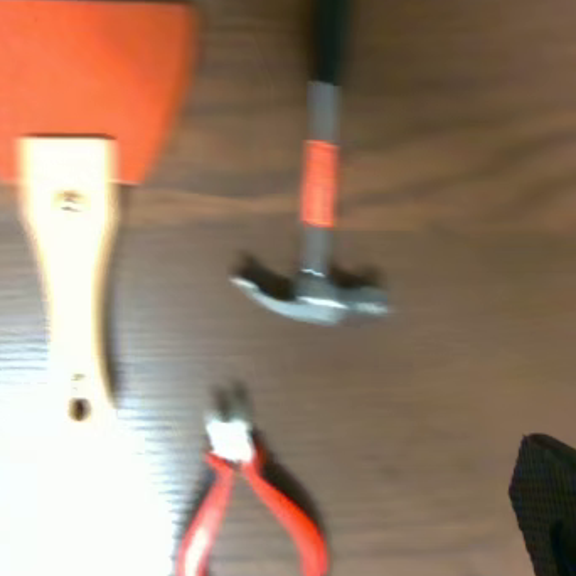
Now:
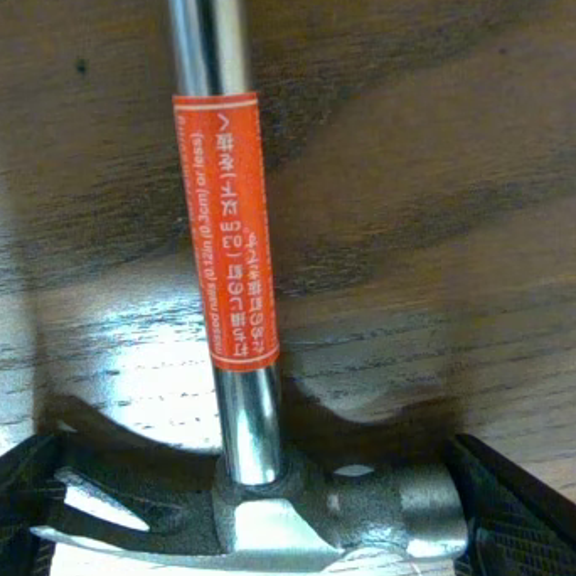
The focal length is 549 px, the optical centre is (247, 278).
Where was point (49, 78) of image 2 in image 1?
[259, 131]
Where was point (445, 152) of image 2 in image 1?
[369, 177]
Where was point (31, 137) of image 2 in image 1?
[248, 147]
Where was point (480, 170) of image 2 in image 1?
[379, 185]
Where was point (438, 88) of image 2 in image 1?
[369, 157]
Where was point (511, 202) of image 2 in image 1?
[388, 197]
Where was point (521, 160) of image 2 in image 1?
[391, 184]
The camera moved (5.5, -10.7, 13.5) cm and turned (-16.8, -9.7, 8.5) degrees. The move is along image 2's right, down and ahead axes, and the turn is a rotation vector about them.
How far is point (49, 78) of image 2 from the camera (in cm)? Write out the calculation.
Same point in image 1: (259, 131)
Lens distortion: small
With the camera's turn undone = (259, 131) rotated by (16.8, 9.7, -8.5) degrees = (323, -74)
Disparity in x = 323 − 49 = 274 px
Pixels from centre = 323 − 247 = 76 px
Depth = (focal length × move right − pixels from centre × move ahead) / disparity = (549 × 5.5 − 76 × 13.5) / 274 = (3019.5 − 1026) / 274 = 1993.5 / 274 = 7.3 cm
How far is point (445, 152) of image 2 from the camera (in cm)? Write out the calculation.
Same point in image 1: (369, 177)
Lens distortion: small
With the camera's turn undone = (369, 177) rotated by (16.8, 9.7, -8.5) degrees = (459, -44)
Disparity in y = -44 − 152 = -196 px
Pixels from centre = -44 − 278 = -322 px
Depth = (focal length × move down − pixels from centre × move ahead) / disparity = (549 × (-10.7) − (-322) × 13.5) / (-196) = (-5874.3 − (-4347)) / (-196) = -1527.3 / (-196) = 7.8 cm
